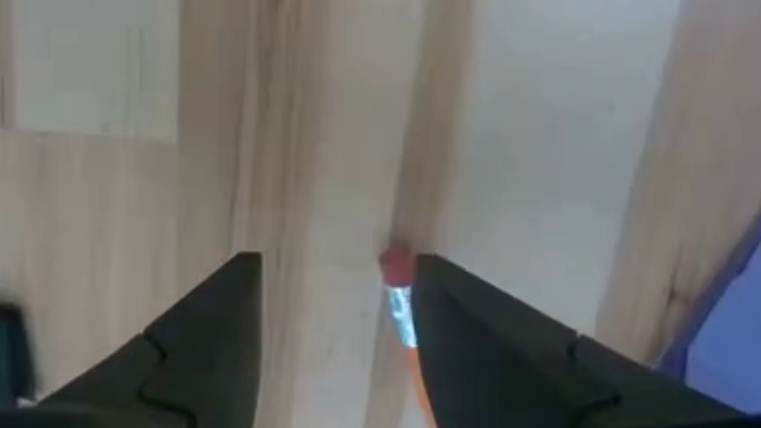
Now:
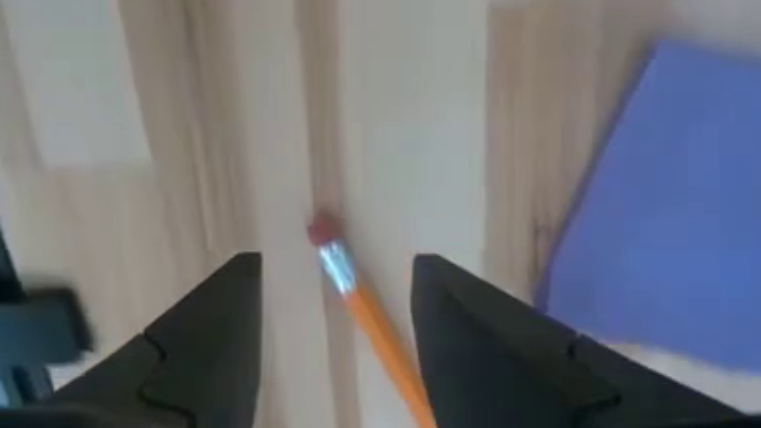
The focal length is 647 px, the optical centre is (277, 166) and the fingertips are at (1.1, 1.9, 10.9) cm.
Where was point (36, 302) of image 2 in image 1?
out of view
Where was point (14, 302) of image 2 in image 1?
out of view
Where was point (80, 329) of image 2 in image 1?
[22, 365]
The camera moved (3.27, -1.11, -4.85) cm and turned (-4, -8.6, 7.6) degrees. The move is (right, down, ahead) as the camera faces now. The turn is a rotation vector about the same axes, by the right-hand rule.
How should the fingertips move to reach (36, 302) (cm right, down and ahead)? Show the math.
Match in image 1: out of view, so can't triangulate
Depth ≈ 19.8 cm
Right of the camera = (x − centre x) × depth ÷ focal length = (36 − 277) × 19.8 ÷ 647 = -7.4 cm
Down from the camera = (y − centre y) × depth ÷ focal length = (302 − 166) × 19.8 ÷ 647 = 4.2 cm
From the fingertips = (right, down, depth) − fingertips = (-7.4, 4.2, 19.8) − (1.1, 1.9, 10.9) = (-8.5, 2.3, 8.9) cm
Between the fingers? no
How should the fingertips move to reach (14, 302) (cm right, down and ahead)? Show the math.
Match in image 1: out of view, so can't triangulate
Depth ≈ 19.9 cm
Right of the camera = (x − centre x) × depth ÷ focal length = (14 − 277) × 19.9 ÷ 647 = -8.1 cm
Down from the camera = (y − centre y) × depth ÷ focal length = (302 − 166) × 19.9 ÷ 647 = 4.2 cm
From the fingertips = (right, down, depth) − fingertips = (-8.1, 4.2, 19.9) − (1.1, 1.9, 10.9) = (-9.2, 2.3, 9.0) cm
Between the fingers? no
